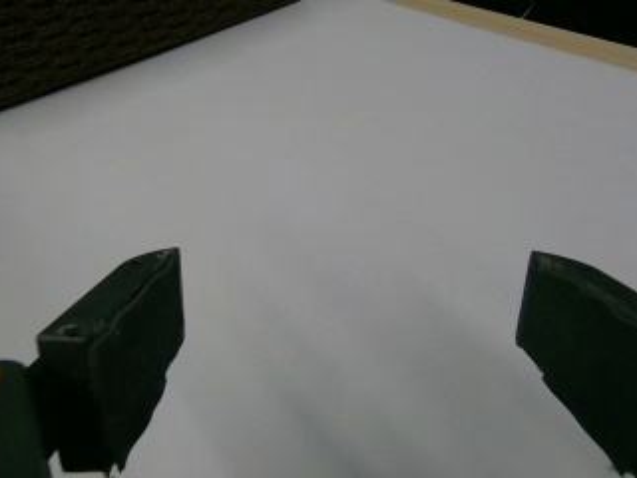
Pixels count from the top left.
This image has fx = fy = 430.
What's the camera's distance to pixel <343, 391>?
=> about 177mm
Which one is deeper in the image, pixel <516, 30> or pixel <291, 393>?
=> pixel <516, 30>
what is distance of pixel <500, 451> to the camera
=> about 158mm
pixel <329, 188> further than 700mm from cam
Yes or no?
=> no
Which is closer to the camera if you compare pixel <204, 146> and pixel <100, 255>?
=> pixel <100, 255>
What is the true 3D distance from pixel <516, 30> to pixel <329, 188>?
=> about 326mm
